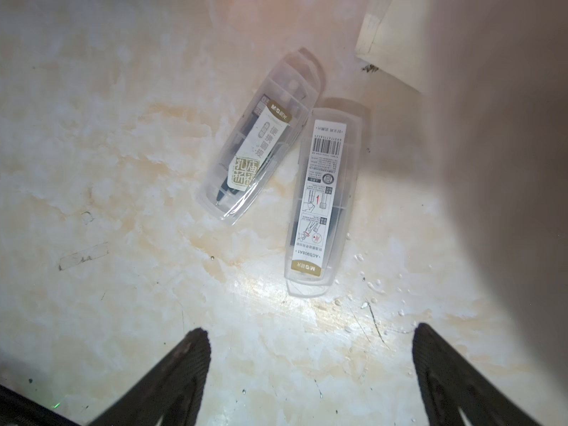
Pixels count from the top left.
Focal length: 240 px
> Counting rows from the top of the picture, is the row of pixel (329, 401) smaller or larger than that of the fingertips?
Larger.
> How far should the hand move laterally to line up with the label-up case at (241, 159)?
2.2 inches to the left.
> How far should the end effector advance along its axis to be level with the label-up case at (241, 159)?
4.8 inches.
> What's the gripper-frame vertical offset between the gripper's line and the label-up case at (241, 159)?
1.3 inches up.
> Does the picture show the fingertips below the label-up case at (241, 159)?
Yes.
